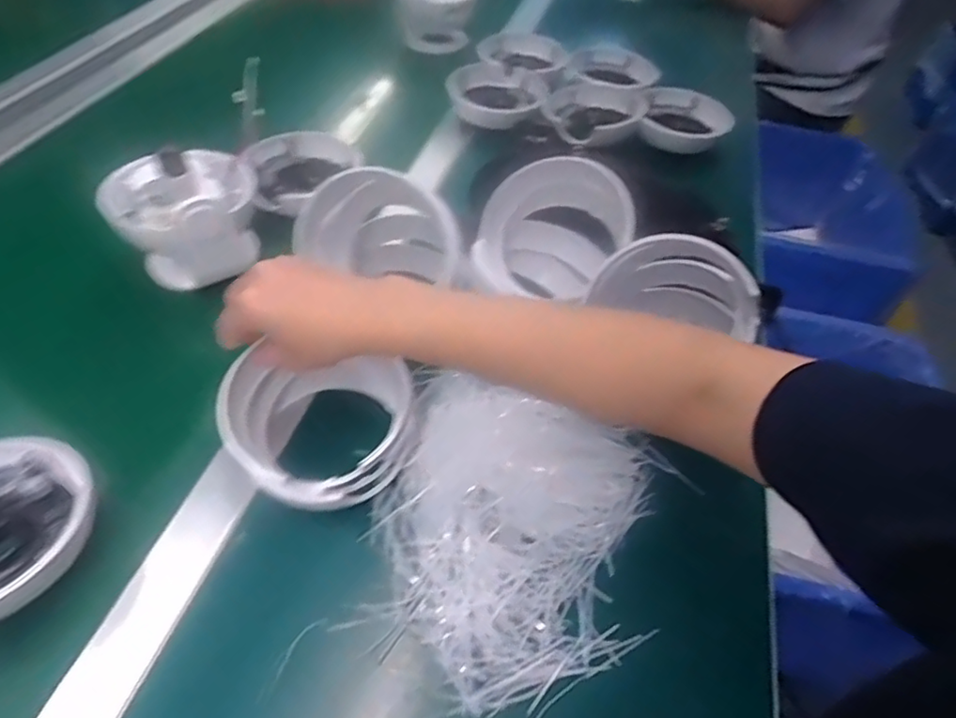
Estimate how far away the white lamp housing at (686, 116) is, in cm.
75.2
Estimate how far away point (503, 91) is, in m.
0.739
